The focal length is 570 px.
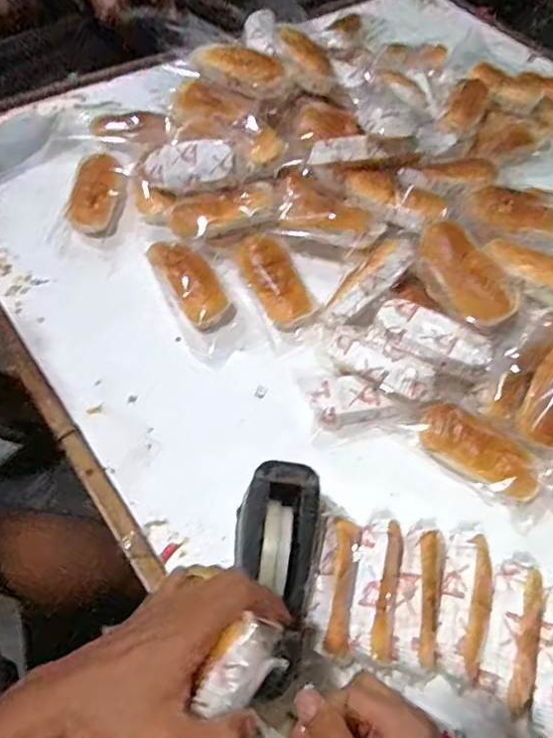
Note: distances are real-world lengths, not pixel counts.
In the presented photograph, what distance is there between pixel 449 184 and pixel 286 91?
0.275 meters

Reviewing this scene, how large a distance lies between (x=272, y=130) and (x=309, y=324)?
0.315 meters

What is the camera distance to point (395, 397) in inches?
26.64

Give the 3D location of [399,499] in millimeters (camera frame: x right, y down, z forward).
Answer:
(141, 149, 647)

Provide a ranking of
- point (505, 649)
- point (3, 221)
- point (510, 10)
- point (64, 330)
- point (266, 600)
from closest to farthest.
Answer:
1. point (266, 600)
2. point (505, 649)
3. point (64, 330)
4. point (3, 221)
5. point (510, 10)

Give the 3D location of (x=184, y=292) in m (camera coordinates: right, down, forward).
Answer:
(-0.124, -0.102, 0.756)

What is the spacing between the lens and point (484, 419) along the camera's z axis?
65.9 centimetres

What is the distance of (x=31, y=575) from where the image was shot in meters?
0.609

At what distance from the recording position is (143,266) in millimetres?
787

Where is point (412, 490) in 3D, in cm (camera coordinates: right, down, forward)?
(15.6, 13.9, 65.1)

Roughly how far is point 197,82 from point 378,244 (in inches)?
14.69

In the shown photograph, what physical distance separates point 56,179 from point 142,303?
0.278 metres

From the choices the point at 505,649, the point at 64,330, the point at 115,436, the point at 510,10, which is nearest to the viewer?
the point at 505,649

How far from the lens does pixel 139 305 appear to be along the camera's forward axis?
0.765m

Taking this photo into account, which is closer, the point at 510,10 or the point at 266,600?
the point at 266,600

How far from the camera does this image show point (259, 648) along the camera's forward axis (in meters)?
0.346

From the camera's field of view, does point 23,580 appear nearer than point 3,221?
Yes

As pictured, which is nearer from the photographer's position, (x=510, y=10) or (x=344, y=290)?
(x=344, y=290)

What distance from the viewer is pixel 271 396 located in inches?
28.26

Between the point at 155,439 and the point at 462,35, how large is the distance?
1082mm

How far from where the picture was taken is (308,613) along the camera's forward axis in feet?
1.774

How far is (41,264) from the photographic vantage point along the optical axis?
799mm

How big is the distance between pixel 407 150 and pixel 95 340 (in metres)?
0.497
